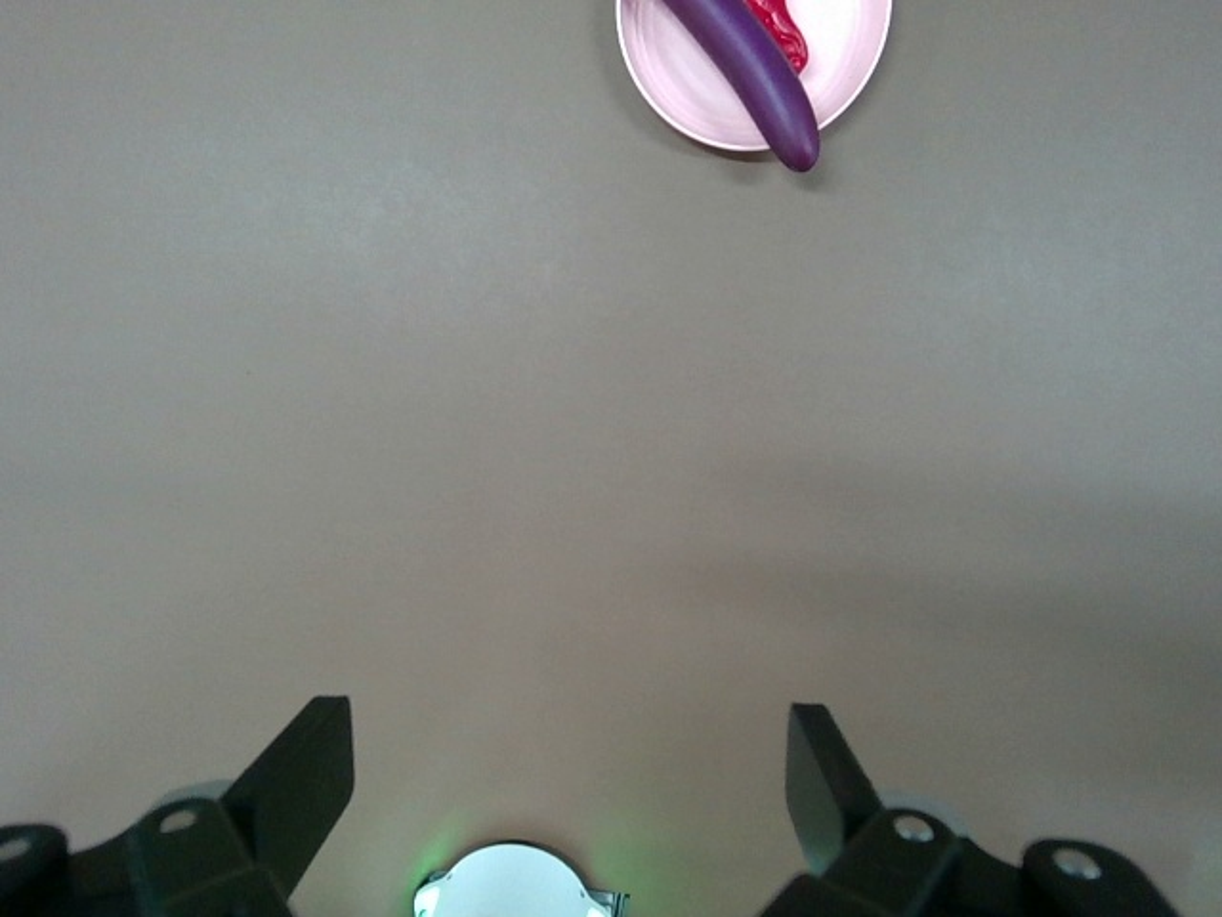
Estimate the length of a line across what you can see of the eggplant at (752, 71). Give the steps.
True span ≈ 4.0 cm
Edge pixels: (732, 87), (780, 50)
Span in the image = √((780 - 732)² + (87 - 50)²) = 61 px
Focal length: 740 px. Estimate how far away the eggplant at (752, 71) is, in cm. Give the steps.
Distance from the camera = focal length · true span / span in the image = 740 · 4.0 / 61 = 48.5 cm
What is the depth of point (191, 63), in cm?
57.8
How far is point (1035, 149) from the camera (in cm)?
56.7
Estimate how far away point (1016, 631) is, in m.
0.643
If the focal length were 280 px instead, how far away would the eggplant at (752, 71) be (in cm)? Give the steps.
Distance from the camera = focal length · true span / span in the image = 280 · 4.0 / 61 = 18.4 cm
